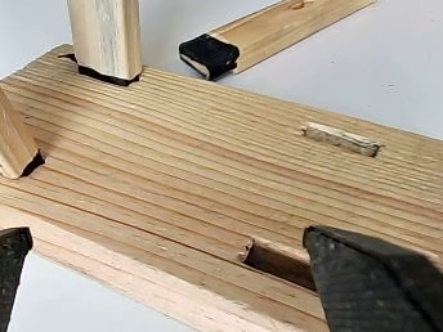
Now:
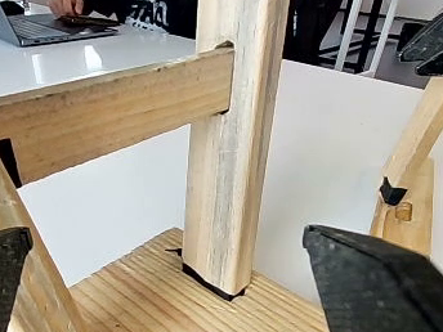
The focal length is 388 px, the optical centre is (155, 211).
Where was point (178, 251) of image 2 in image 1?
[71, 56]
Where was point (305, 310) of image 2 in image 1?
[191, 82]
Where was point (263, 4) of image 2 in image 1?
out of view
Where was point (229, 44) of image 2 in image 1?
out of view
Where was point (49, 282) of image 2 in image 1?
out of view
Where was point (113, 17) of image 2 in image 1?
out of view
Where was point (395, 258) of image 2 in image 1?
on the gripper
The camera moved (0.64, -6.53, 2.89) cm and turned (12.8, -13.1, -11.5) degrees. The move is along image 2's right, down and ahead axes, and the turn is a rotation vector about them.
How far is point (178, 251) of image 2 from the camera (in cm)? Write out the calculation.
In image 1: (71, 56)
Lens distortion: small
Corrected for the turn = (71, 56) rotated by (-12.8, 13.1, 11.5) degrees = (185, 147)
Parallax in y = 147 − 251 = -104 px
Pixels from centre = 147 − 211 = -64 px
Depth = (focal length × move down − pixels from centre × move ahead) / parallax = (388 × (-6.53) − (-64) × 2.89) / (-104) = (-2533.64 − (-184.96)) / (-104) = -2348.68 / (-104) = 22.6 cm
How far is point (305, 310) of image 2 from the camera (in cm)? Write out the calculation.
In image 1: (191, 82)
Lens distortion: small
Corrected for the turn = (191, 82) rotated by (-12.8, 13.1, 11.5) degrees = (297, 187)
Parallax in y = 187 − 310 = -123 px
Pixels from centre = 187 − 211 = -24 px
Depth = (focal length × move down − pixels from centre × move ahead) / parallax = (388 × (-6.53) − (-24) × 2.89) / (-123) = (-2533.64 − (-69.36)) / (-123) = -2464.28 / (-123) = 20.0 cm
